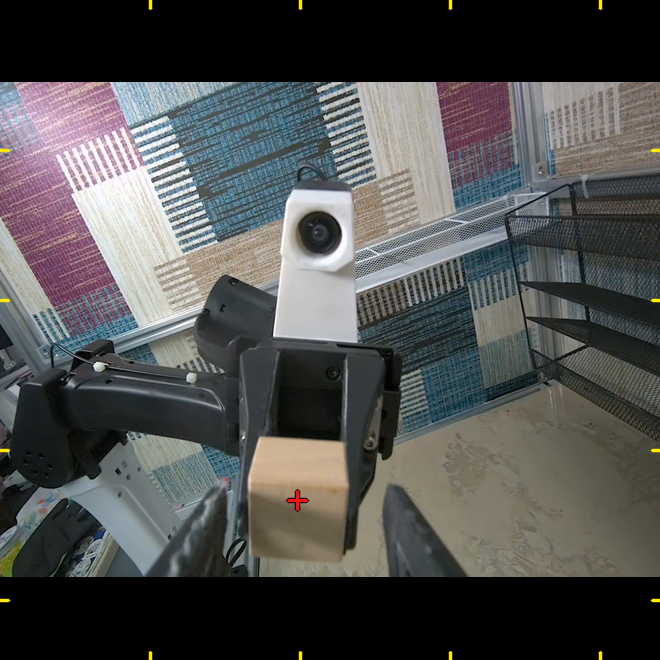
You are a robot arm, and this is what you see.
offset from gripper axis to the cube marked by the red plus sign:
left: 0.1 centimetres and up: 0.3 centimetres
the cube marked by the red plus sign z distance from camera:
9.2 centimetres
